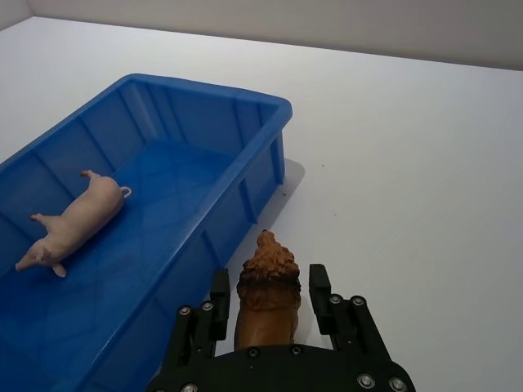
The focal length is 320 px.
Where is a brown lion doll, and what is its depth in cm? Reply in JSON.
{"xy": [267, 287], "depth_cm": 16.5}
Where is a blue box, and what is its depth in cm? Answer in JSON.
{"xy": [194, 147], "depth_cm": 32.7}
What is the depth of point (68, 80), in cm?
48.5
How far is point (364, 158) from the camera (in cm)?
29.5
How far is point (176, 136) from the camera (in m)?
0.332
